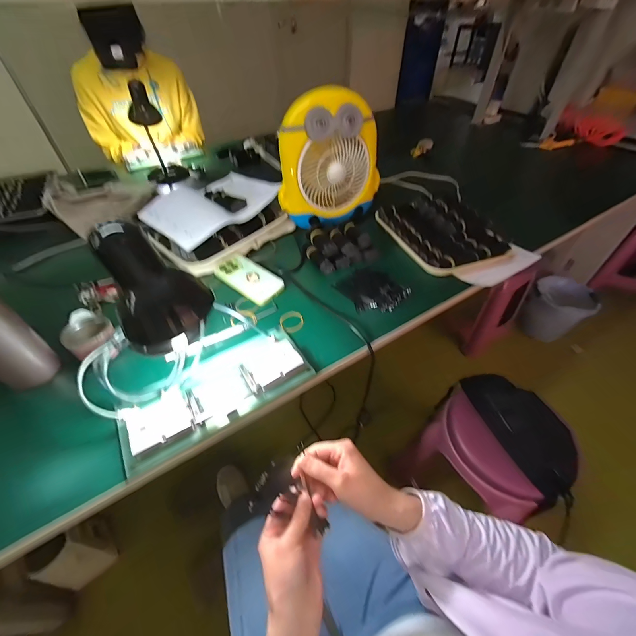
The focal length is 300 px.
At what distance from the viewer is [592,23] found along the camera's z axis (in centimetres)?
100.9

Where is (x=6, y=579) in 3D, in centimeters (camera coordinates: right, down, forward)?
(-74.0, 62.3, 70.6)

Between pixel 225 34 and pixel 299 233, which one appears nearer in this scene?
pixel 299 233

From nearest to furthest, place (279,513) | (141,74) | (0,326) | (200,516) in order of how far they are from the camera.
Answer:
(279,513), (0,326), (200,516), (141,74)

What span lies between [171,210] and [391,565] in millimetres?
789

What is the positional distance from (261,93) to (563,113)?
1360 millimetres

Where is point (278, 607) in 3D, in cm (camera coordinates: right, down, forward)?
(-3.7, 27.1, 27.8)

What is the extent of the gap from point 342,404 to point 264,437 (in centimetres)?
35.5

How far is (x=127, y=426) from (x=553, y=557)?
1.711ft

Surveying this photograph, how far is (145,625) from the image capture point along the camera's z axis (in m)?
0.686

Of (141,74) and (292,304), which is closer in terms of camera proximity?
(292,304)

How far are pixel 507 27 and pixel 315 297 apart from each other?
1.485 m

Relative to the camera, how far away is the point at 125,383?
0.451m

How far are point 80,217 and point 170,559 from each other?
37.08 inches

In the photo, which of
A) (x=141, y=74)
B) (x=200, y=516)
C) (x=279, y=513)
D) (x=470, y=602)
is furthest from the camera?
(x=141, y=74)

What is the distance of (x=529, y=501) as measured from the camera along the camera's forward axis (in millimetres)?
616

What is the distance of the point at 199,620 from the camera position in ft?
2.461

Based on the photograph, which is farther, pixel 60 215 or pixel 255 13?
pixel 255 13

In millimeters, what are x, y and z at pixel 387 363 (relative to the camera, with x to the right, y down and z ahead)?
(232, 152, 993)

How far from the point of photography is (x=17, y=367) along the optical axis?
1.460ft

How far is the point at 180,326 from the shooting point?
0.355 m

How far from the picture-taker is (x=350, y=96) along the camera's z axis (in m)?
0.645

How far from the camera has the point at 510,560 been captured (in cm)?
31.1
